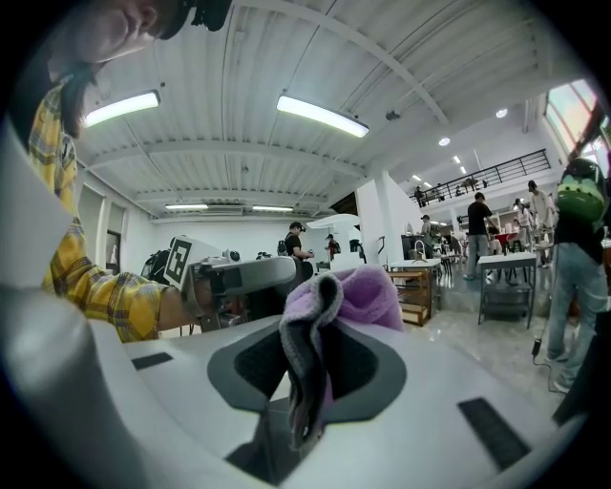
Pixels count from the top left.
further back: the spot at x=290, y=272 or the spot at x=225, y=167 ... The spot at x=225, y=167
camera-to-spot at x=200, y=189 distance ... 2.9 m
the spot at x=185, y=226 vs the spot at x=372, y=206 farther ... The spot at x=185, y=226
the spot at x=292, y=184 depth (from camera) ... 3.5 m
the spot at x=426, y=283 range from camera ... 1.6 m
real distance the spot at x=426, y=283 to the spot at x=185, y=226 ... 6.1 m
